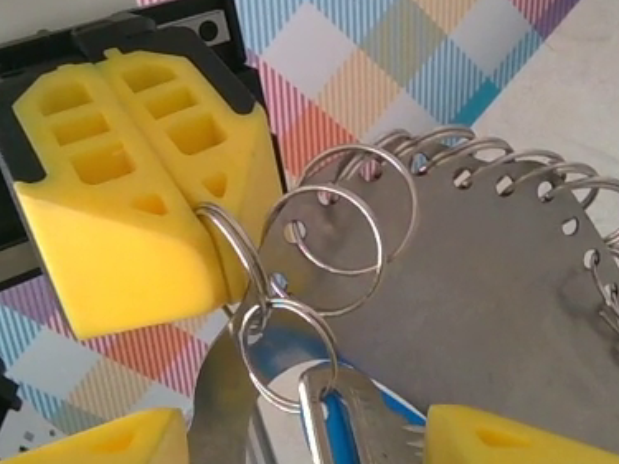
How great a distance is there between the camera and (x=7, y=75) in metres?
0.147

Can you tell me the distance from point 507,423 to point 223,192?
62mm

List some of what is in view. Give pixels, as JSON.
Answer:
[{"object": "stiff grey loop-fringed metal keyring", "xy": [517, 293]}]

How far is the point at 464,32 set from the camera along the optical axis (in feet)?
2.707

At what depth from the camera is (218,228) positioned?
0.357 feet

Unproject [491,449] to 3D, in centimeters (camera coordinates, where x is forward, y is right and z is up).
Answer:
(7.7, 2.1, -2.5)

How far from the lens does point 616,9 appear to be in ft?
2.380

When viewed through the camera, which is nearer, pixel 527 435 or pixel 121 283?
pixel 527 435

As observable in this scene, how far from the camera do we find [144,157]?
4.65 inches

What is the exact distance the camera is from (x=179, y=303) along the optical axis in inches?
4.51

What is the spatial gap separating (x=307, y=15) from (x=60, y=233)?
69.2 cm

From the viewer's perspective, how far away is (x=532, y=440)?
80 mm

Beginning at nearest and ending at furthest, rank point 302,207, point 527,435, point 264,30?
point 527,435, point 302,207, point 264,30

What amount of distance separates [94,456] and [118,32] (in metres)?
0.104

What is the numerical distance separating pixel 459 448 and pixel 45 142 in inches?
3.54

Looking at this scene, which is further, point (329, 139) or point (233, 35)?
point (329, 139)

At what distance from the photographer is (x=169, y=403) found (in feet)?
3.058

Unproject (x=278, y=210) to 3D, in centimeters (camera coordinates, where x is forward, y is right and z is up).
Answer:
(12.8, -0.6, 0.4)
